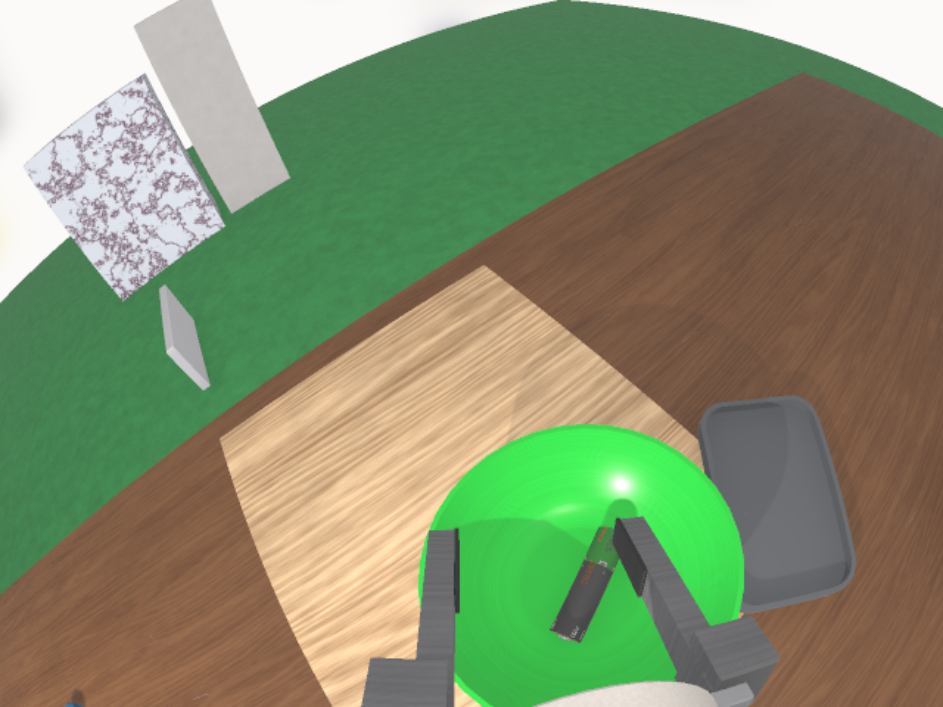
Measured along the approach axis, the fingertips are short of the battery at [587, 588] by 0.030 m.
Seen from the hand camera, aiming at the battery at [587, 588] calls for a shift down.
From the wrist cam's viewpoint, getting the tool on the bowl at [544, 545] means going down.
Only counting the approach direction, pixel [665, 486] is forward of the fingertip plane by 0.060 m.
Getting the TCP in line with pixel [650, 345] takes 0.113 m right and 0.038 m up.
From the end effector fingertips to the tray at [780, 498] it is 0.180 m.
